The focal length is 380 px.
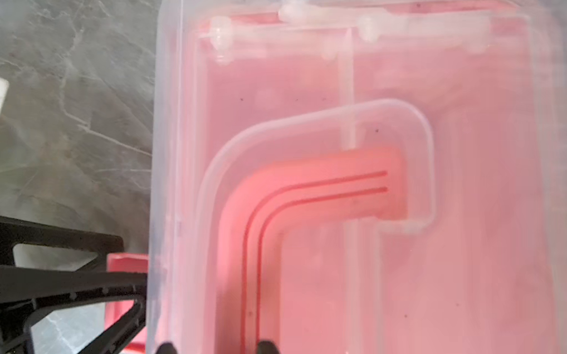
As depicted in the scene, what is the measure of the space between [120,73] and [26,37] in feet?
0.266

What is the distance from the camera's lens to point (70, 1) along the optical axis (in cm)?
24.4

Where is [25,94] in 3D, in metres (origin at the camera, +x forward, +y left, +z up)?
(0.238, 0.185, 0.055)

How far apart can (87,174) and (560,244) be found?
0.279 metres

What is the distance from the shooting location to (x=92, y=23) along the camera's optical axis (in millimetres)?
243

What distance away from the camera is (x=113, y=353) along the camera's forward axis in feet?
0.514

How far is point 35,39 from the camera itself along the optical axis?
0.241 m

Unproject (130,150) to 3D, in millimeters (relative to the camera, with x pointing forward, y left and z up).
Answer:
(236, 102, 16)

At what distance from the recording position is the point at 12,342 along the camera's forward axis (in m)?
0.117

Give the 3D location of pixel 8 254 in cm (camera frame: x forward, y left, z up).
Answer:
(17.8, 14.5, -3.9)

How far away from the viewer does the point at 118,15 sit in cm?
24.3

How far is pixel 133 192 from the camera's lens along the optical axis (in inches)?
9.23

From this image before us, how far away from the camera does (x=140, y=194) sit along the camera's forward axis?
234 millimetres

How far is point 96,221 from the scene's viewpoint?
23.3cm
